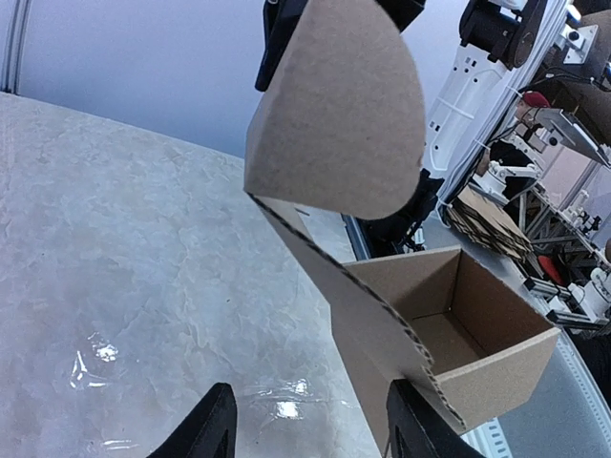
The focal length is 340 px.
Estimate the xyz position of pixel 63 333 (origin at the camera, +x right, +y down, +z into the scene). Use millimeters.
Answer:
(-198, 84, 216)

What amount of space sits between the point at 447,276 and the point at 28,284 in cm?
35.3

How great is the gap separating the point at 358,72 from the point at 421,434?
8.3cm

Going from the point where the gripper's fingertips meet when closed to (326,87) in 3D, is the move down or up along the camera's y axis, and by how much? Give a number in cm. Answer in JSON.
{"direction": "up", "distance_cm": 8.2}

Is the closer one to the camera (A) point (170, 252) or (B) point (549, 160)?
(A) point (170, 252)

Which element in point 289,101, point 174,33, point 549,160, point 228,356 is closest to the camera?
point 289,101

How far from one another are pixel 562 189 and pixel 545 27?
3373 mm

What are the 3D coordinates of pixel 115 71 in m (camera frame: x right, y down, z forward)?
(-0.352, -0.293, 0.507)

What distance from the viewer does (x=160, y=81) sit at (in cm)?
53.8

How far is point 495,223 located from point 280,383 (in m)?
0.78

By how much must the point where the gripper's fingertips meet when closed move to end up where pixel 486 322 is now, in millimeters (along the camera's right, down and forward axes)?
(124, 15, 113)

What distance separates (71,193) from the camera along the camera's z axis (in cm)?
33.4

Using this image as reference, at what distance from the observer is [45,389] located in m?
0.17

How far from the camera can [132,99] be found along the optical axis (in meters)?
0.55

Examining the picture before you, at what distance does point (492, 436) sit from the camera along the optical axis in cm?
30.9

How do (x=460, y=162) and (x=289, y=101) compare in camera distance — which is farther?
(x=460, y=162)

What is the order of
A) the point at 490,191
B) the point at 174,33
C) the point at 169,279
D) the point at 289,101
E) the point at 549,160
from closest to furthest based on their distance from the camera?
the point at 289,101
the point at 169,279
the point at 174,33
the point at 490,191
the point at 549,160

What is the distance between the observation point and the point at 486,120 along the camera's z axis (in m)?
0.67

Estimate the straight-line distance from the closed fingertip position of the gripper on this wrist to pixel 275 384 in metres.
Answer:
0.20

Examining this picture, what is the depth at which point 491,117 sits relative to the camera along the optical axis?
66.3 cm

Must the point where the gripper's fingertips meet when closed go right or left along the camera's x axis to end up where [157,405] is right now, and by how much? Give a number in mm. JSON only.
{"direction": "left", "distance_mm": 114}

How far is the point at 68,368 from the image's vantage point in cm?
19.7

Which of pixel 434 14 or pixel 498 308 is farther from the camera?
pixel 434 14

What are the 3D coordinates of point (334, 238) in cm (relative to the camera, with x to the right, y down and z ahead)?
(4.3, 1.3, 51.3)

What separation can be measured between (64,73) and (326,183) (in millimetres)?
684

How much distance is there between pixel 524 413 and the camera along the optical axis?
0.36 meters

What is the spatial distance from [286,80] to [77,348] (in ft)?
0.86
